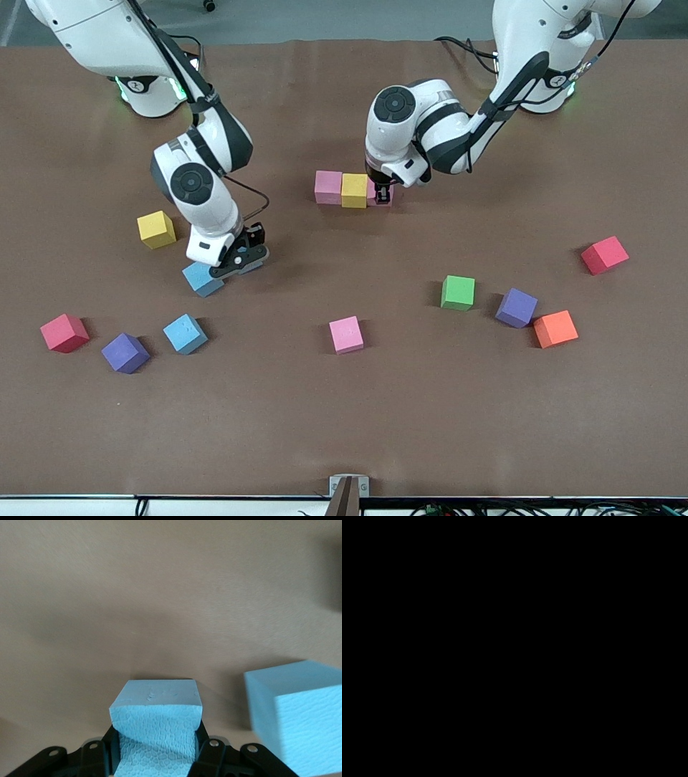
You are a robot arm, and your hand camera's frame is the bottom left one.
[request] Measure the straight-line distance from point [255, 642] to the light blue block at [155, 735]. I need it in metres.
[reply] 0.117
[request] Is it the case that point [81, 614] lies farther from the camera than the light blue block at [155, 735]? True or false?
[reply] true
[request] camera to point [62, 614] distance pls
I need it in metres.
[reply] 0.181
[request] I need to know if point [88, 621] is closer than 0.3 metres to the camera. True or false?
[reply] true
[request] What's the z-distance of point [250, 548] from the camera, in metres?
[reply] 0.172
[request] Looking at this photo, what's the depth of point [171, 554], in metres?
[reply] 0.173
